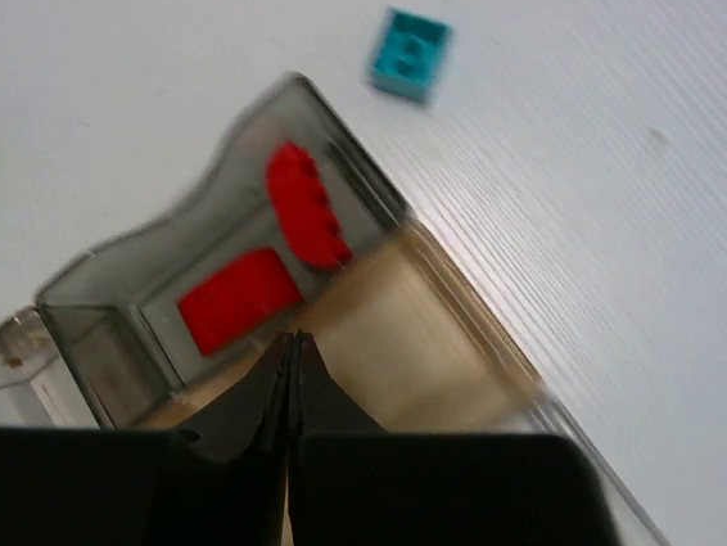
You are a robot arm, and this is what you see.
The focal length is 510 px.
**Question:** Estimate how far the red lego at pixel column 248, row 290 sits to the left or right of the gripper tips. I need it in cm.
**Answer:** 2.8 centimetres left

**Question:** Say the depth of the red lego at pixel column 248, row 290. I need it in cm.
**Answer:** 25.0 centimetres

